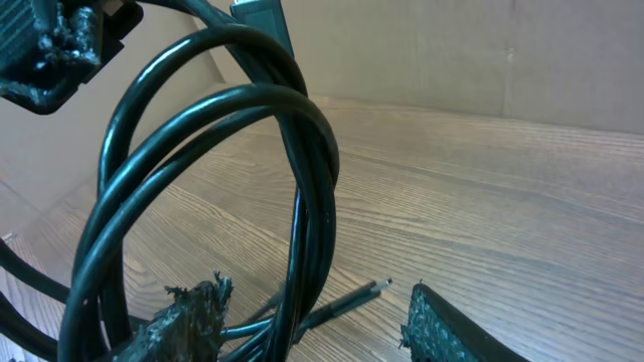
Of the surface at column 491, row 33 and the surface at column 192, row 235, the surface at column 491, row 33 is higher.
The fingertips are 31.0 cm off the table.
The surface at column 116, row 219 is 35.2 cm above the table.
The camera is 39.7 cm above the table.
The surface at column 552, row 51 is 11.9 cm above the table.
